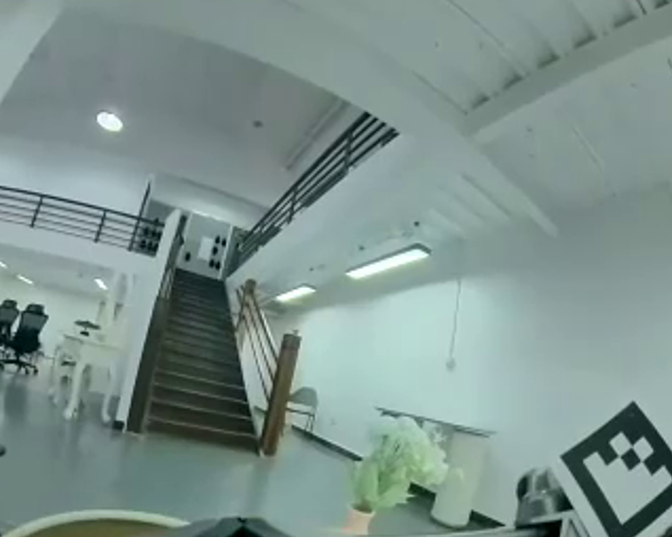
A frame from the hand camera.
Input: How far away does the spot at pixel (104, 466) sit from the point where this was shot?
Output: The picture puts the spot at pixel (104, 466) at a depth of 136 cm.
Input: Between the spot at pixel (91, 354) and the spot at pixel (349, 110), what's the distance?
Output: Measured in 3D, the distance from the spot at pixel (91, 354) to the spot at pixel (349, 110) is 530 cm.
Input: Compare the depth of the spot at pixel (349, 110) and the spot at pixel (199, 455). Which is farther?
Output: Between the spot at pixel (349, 110) and the spot at pixel (199, 455), the object deeper in the scene is the spot at pixel (349, 110).
Input: closest to cam between the spot at pixel (370, 199) and the spot at pixel (370, 354)?
Output: For the spot at pixel (370, 199) versus the spot at pixel (370, 354), closer to the camera is the spot at pixel (370, 199).
Input: Range to the spot at pixel (91, 354)?
Output: In this image, the depth of the spot at pixel (91, 354) is roughly 209 cm.
Input: i need the depth for the spot at pixel (47, 119)
Output: From the lens, the spot at pixel (47, 119) is about 468 cm away.
Input: What is the direct line distance between the spot at pixel (199, 455) and the spot at pixel (47, 119)?
Output: In the real scene, the spot at pixel (199, 455) and the spot at pixel (47, 119) are separated by 695 cm, point to point.
Input: How far is it from the spot at pixel (370, 354) over to the spot at pixel (370, 199)?
Output: Measured in 3D, the distance from the spot at pixel (370, 354) to the spot at pixel (370, 199) is 186 cm.
